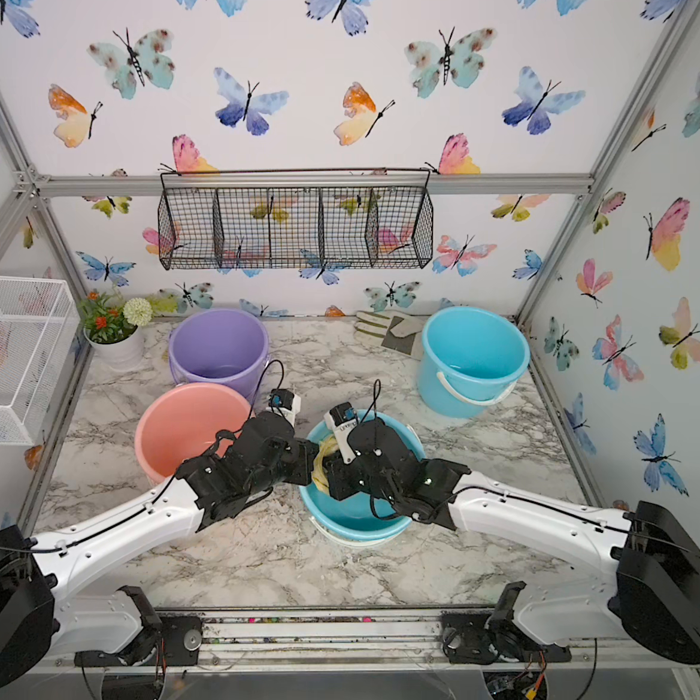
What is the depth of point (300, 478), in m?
0.695
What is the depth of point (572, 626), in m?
0.559
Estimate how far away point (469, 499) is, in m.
0.548
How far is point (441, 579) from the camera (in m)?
0.821
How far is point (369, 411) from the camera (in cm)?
71.2
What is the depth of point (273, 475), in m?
0.652
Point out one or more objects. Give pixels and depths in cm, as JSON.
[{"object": "potted flower plant", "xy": [112, 329], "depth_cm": 102.0}]
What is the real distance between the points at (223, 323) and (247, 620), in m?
0.573
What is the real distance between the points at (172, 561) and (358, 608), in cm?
34.8
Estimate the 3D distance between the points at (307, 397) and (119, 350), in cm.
45.8
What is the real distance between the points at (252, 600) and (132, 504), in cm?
40.9
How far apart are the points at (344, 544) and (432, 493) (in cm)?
22.6
